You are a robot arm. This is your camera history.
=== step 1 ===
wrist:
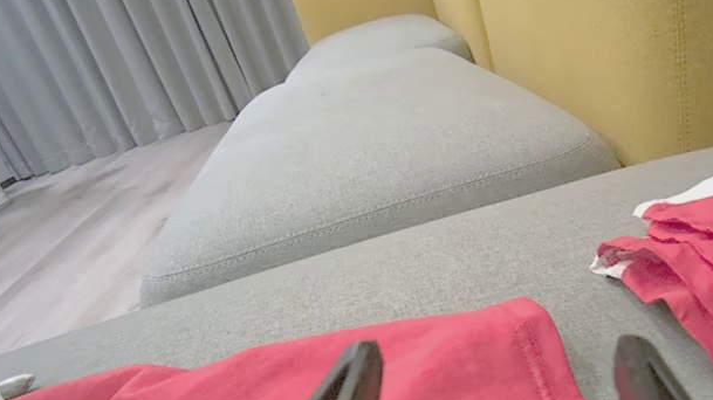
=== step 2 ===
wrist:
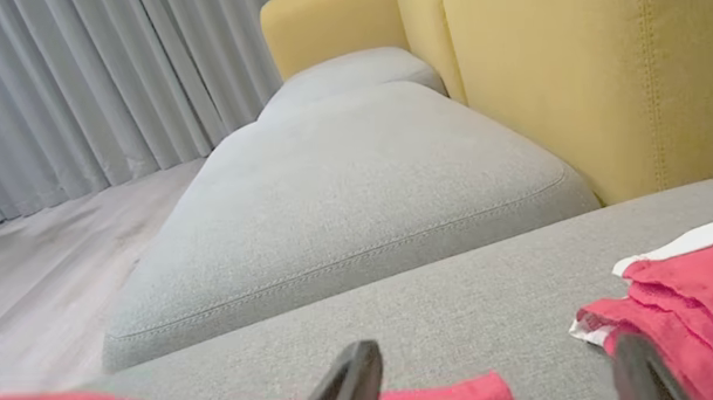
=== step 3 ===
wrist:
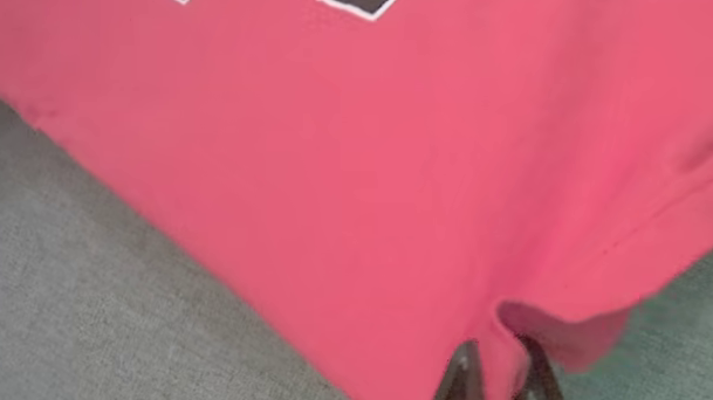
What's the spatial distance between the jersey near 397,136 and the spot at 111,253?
0.12 metres.
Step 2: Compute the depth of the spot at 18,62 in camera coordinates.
3.70 metres.
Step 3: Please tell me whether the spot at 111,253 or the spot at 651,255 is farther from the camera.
The spot at 111,253.
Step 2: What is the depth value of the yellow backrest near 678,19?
0.48 metres.
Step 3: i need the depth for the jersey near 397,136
0.19 metres.
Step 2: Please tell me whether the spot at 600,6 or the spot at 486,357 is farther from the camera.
The spot at 600,6.
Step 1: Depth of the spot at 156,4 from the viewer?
3.69 metres.
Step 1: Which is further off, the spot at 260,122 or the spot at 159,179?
The spot at 159,179.
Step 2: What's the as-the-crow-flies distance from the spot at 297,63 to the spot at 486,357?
2.76 metres.
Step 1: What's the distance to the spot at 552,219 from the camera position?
0.37 metres.
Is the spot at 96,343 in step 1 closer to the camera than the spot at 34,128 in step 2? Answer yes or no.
Yes.
